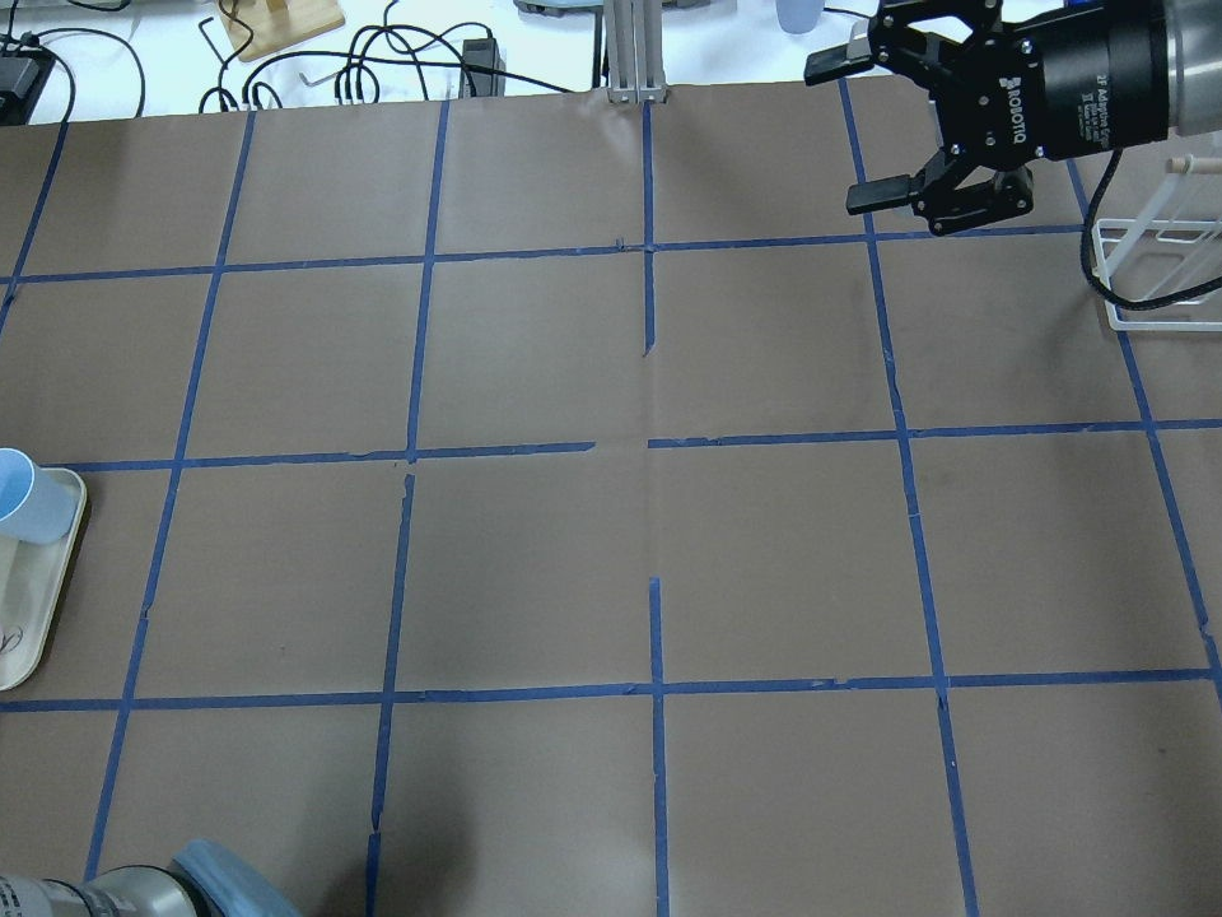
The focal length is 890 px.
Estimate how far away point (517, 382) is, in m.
0.92
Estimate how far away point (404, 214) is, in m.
1.02
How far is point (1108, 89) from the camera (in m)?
0.43
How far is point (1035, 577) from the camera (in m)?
0.81
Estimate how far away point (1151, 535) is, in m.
0.82
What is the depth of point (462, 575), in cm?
83.9
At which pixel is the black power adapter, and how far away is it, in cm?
(483, 71), 118.1 cm
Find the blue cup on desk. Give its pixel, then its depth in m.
(794, 15), 1.188 m
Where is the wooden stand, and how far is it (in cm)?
(255, 28), 125.3 cm
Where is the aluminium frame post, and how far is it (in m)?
(634, 28), 0.971 m
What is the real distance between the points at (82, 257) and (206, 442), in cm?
31.9
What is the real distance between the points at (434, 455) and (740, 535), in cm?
31.6
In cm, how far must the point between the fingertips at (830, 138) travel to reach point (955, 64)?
8.2
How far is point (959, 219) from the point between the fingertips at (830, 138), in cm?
9.1
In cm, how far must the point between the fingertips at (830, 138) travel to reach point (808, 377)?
40.0
